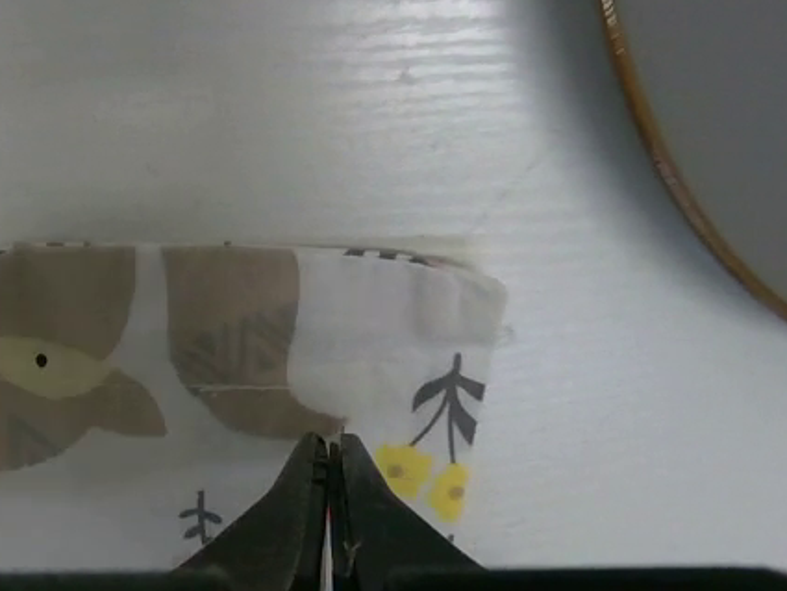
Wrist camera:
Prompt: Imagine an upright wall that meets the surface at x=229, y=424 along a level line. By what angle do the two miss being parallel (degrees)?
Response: 90

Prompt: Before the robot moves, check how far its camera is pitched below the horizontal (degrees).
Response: 68

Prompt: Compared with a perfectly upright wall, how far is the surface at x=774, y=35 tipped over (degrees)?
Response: 81

